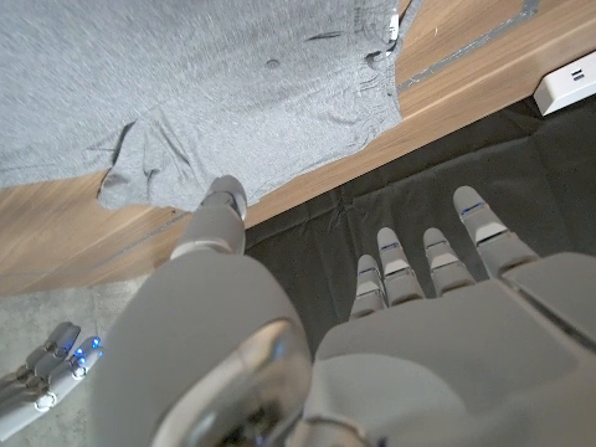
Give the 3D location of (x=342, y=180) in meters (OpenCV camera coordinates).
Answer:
(0.109, -0.094, 0.660)

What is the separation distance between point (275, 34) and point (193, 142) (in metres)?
0.17

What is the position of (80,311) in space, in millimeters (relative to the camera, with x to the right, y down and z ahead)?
(-729, 275, 1004)

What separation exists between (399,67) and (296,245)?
1.612 feet

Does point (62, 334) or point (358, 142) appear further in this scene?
point (358, 142)

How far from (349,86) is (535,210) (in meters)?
0.43

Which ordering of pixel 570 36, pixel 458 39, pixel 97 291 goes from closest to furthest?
pixel 458 39
pixel 570 36
pixel 97 291

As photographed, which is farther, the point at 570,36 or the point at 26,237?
the point at 26,237

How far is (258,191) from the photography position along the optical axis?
21.54 inches

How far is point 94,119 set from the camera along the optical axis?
299 mm

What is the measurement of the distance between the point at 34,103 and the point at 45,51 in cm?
6.2

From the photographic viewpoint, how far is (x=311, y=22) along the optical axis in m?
0.24

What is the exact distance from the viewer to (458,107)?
47.0 centimetres

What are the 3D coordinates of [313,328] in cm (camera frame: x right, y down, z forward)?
(4.3, 25.0, 70.0)

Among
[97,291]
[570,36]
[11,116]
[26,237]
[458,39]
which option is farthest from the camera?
[97,291]

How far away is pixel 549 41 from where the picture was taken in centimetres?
35.9

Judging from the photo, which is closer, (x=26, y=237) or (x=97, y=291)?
(x=26, y=237)

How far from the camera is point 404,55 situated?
320mm

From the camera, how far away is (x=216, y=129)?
1.167 ft

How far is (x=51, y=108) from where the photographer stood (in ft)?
0.91

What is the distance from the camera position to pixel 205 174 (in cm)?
44.8

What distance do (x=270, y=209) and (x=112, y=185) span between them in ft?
1.22

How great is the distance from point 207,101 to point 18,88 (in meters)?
0.14
